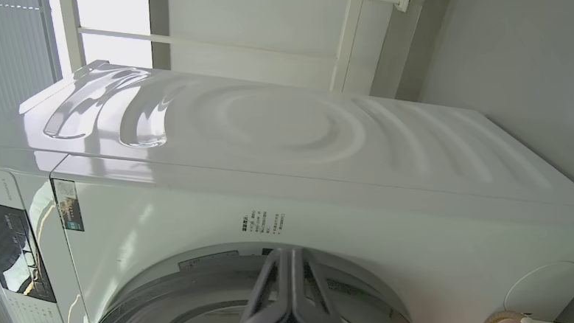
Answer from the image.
**Is the surface at (469, 308) at a shallower depth than the surface at (563, 48)?**
yes

**Guess how far the surface at (436, 250) is from the lens. (Unit: meters) Roughly is fine.**
0.44

**Quick check: how far is the surface at (563, 48) from the surface at (469, 308)? (Unit: meters) Roughly is fine.**
0.47

**Tell me how far into the scene the surface at (513, 288) sits, measured from the camera. (Unit: meters) Roughly is fine.**
0.47

**What depth would a depth sensor at the camera report for the surface at (550, 251)? (Unit: meters) Roughly is fine.**
0.45

**The surface at (113, 125) is how far from the camera? (Unit: meters) Roughly is fine.**
0.51

**Depth of the surface at (175, 316) from the viewer? (Unit: meters) Roughly is fine.**
0.45

